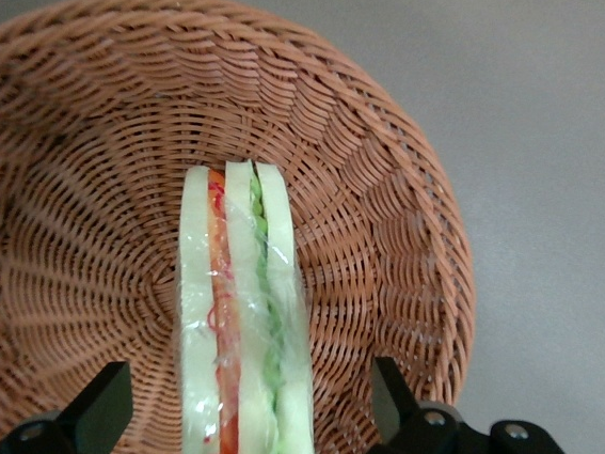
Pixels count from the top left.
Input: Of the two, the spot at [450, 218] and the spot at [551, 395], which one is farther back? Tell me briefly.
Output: The spot at [551, 395] is farther.
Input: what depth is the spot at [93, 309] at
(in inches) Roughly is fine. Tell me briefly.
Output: I'd estimate 9 inches.
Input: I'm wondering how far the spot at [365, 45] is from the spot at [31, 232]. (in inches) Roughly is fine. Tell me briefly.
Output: Roughly 8 inches.
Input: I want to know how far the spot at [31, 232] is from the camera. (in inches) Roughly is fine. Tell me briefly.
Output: It's roughly 9 inches from the lens.
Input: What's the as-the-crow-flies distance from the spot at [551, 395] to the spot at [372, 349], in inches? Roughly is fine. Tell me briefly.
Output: Somewhere around 5 inches.
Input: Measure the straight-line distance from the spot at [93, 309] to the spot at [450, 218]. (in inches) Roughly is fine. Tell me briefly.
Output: They're about 8 inches apart.
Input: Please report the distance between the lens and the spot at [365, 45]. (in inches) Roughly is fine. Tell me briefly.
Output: Around 9 inches.
